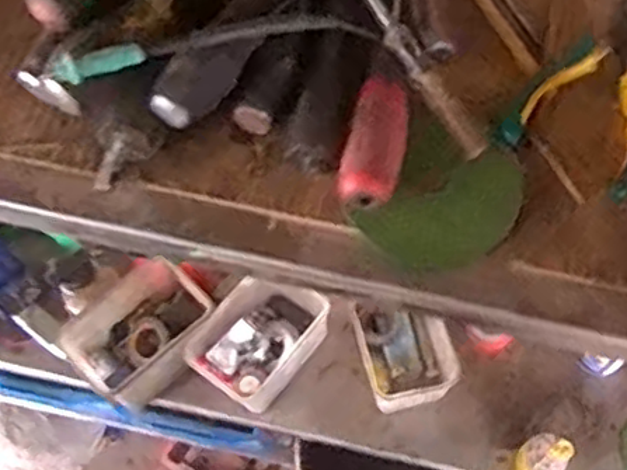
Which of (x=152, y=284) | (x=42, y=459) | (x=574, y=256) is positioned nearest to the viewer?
(x=574, y=256)

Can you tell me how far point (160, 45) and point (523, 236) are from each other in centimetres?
21.7

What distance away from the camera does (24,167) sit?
467 millimetres

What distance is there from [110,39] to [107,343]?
645 mm

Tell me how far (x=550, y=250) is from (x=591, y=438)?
0.580 m

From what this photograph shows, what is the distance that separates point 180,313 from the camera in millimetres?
1012

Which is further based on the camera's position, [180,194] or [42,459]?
[42,459]

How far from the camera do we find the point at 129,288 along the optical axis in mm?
964

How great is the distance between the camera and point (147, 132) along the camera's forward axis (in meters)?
0.446

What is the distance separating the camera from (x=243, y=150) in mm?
466

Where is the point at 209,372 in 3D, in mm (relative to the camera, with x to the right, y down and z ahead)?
(-114, 160, 935)

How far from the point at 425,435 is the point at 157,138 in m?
0.638

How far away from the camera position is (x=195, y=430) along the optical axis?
1.204 meters

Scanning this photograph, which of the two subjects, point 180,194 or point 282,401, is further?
point 282,401

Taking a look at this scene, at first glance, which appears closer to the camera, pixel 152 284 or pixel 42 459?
pixel 152 284

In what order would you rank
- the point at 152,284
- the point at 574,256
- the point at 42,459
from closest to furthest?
the point at 574,256 → the point at 152,284 → the point at 42,459

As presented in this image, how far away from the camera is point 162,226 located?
1.506 feet

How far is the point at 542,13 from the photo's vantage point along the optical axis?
493 millimetres

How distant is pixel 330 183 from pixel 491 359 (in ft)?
1.961

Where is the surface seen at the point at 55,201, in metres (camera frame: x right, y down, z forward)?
(-0.138, -0.017, 0.465)

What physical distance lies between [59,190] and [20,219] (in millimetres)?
27

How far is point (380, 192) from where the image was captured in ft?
1.387

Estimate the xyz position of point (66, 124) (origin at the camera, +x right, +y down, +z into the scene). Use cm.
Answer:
(-13.4, -6.1, 47.5)
